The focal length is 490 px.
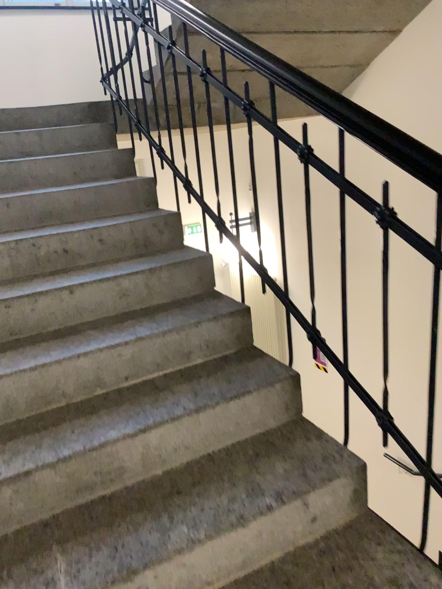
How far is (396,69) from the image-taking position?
3.29m

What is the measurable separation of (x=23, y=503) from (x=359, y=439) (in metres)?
3.78

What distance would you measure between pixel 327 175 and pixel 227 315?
0.68 m

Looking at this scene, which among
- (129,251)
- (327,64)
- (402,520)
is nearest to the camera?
(129,251)

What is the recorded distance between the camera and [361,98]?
3619mm

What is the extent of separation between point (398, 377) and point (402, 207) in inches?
58.2

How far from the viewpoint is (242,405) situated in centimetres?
150

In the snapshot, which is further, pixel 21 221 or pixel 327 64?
pixel 327 64

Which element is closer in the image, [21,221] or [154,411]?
[154,411]

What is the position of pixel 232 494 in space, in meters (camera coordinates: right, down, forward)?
(0.03, 0.54, 1.28)

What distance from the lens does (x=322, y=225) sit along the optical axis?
4574 millimetres

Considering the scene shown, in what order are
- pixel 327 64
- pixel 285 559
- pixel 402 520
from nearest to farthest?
1. pixel 285 559
2. pixel 327 64
3. pixel 402 520

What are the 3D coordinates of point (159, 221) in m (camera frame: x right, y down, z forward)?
(-0.27, -0.30, 2.21)

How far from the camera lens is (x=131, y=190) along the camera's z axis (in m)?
2.44

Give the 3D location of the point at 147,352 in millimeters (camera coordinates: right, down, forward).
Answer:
(-241, 213, 1637)

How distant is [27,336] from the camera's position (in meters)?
1.73

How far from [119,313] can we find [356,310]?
2879mm

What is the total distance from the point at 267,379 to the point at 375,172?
108 inches

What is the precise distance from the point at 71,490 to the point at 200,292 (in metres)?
0.94

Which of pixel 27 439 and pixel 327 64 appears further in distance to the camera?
pixel 327 64

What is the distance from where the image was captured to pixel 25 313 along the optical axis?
1.73 m

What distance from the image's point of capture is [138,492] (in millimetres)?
1332

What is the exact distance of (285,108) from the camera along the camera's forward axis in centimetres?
398
